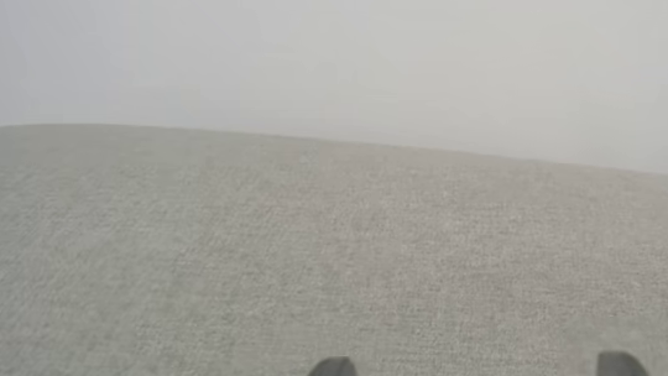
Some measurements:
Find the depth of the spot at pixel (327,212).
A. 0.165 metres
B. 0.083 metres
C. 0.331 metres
C
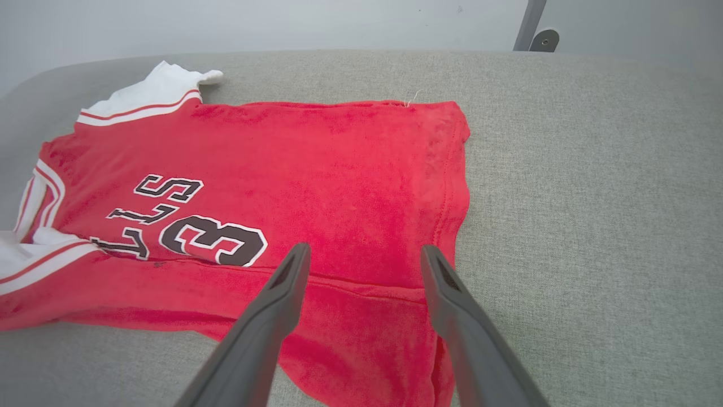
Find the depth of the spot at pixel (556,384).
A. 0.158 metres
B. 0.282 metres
A
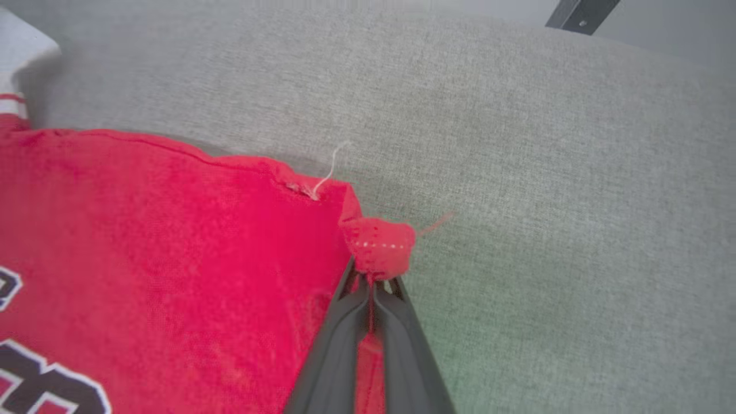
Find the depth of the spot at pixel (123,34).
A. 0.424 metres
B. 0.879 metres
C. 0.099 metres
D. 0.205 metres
D
